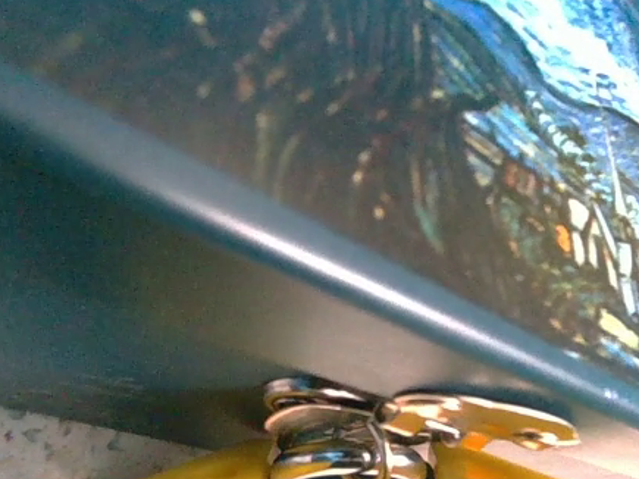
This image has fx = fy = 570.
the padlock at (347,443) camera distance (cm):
7.3
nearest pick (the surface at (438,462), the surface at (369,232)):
surface at (369,232)
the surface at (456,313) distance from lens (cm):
5.2
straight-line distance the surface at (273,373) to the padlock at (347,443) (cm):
1.6
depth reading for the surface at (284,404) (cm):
7.0
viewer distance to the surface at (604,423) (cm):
6.4
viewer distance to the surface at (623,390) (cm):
6.3
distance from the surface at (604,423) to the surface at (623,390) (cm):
0.5
